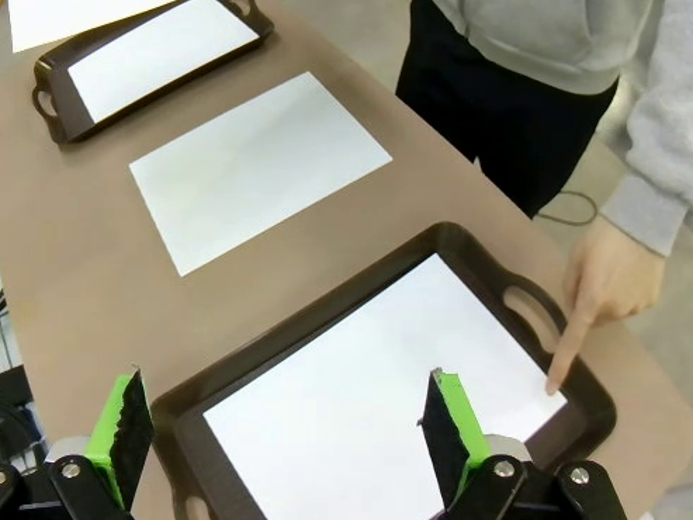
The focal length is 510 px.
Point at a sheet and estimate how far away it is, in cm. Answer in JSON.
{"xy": [177, 42], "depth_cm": 81.6}
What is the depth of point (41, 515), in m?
0.085
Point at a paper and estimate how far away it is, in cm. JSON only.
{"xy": [236, 176], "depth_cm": 64.7}
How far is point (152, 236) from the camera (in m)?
0.621
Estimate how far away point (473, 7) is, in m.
0.589
